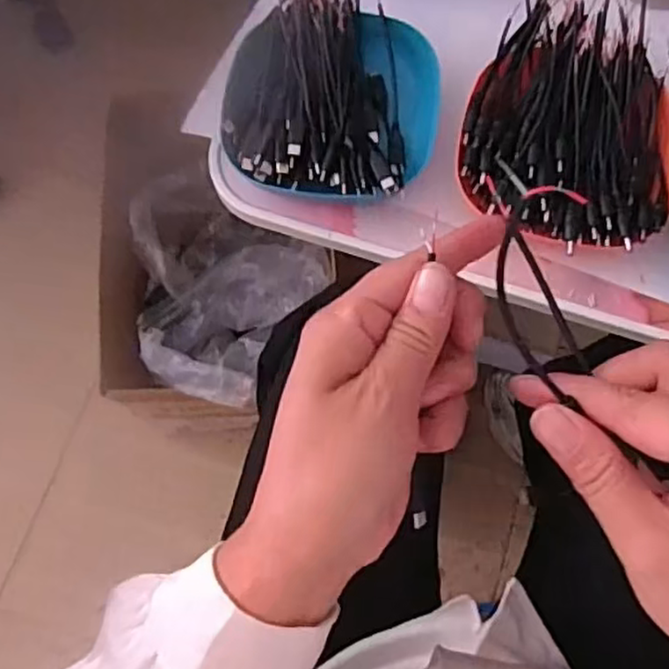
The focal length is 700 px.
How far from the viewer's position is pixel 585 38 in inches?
17.59

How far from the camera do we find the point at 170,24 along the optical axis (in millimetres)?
1531

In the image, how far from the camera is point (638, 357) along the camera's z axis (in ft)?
0.839

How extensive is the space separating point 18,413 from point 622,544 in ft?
4.376

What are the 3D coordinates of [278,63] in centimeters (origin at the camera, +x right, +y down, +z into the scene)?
(-3.6, -17.6, 46.1)

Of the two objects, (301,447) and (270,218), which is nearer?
(301,447)

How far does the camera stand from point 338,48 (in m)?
0.464

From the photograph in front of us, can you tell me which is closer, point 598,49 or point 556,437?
point 556,437

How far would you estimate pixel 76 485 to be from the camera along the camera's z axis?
3.676ft

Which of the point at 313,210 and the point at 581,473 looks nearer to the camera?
the point at 581,473

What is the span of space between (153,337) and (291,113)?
0.365m

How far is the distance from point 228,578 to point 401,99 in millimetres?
347

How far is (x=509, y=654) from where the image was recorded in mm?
416

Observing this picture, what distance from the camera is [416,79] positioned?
0.481m

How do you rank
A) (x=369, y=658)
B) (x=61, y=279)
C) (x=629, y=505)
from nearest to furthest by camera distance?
1. (x=629, y=505)
2. (x=369, y=658)
3. (x=61, y=279)

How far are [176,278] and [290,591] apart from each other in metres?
0.675

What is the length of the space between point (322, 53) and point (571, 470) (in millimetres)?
331

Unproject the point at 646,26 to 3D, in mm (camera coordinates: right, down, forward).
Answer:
(205, -202, 454)

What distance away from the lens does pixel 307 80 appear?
45.6 centimetres

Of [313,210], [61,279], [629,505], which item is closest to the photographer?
[629,505]

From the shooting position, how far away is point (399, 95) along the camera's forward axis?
47.9 centimetres

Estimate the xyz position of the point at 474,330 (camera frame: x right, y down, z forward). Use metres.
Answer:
(0.056, -0.001, 0.277)

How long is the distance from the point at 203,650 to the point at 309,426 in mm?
89
